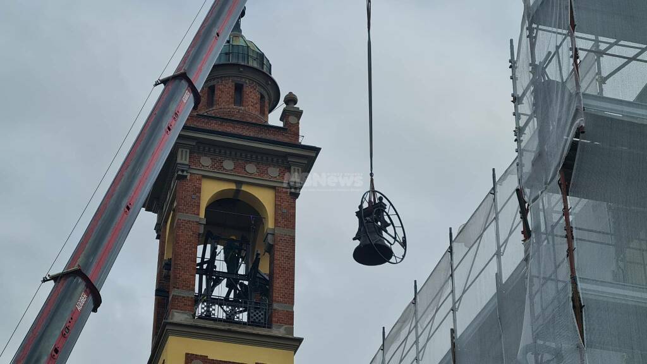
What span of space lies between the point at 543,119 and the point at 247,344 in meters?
15.6

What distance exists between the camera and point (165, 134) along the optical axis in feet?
70.9

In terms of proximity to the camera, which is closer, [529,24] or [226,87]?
[529,24]

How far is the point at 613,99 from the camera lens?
665 inches

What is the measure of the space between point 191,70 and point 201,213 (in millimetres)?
11686

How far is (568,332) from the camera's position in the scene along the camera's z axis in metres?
16.2

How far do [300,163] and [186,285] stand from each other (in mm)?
4989

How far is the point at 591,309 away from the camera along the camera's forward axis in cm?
1593

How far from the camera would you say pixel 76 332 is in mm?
18344

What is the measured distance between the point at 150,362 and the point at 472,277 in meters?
14.3

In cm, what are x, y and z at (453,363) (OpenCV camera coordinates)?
(229, 319, 2228)

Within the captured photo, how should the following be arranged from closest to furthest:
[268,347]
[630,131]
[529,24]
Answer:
[630,131]
[529,24]
[268,347]

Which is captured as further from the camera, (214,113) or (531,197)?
(214,113)

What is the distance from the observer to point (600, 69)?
17.9 metres

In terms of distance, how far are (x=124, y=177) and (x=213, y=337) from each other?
500 inches

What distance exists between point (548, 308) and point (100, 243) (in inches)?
267

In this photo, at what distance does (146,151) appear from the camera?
68.6 ft

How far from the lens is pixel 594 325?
52.1 feet

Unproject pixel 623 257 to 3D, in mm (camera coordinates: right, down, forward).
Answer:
(3856, 971, 16328)

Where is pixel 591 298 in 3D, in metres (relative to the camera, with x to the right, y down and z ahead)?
(3.37, 1.46, 15.95)

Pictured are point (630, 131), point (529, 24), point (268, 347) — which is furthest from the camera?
point (268, 347)

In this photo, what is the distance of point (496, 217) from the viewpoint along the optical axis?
21344mm
